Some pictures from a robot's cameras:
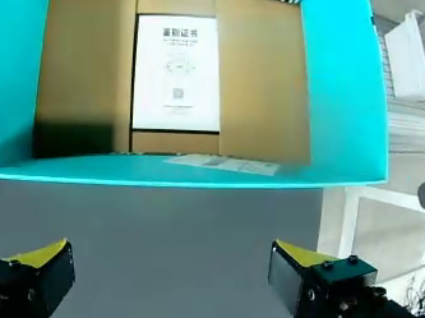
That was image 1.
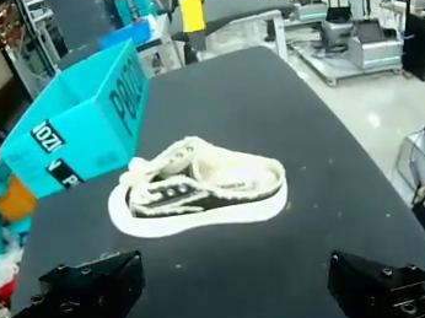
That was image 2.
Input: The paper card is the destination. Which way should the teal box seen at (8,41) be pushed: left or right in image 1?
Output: right
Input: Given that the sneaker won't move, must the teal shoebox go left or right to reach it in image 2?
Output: right
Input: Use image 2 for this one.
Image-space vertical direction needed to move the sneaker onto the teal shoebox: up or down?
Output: up
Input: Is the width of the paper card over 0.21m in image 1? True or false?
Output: False.
